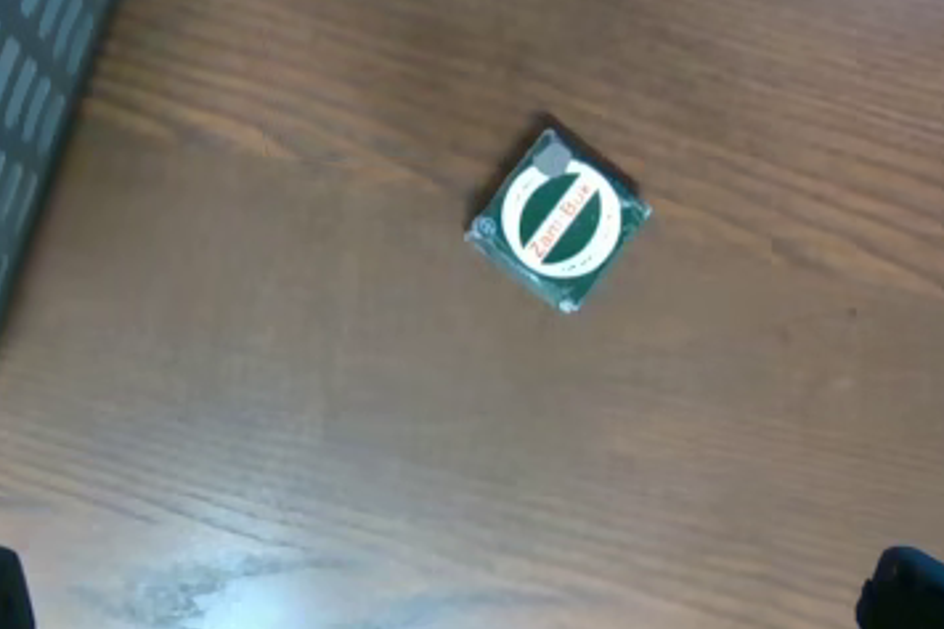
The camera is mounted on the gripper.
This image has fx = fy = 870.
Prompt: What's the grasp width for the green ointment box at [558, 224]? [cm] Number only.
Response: 6.4

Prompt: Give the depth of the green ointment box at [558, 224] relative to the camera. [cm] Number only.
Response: 40.4

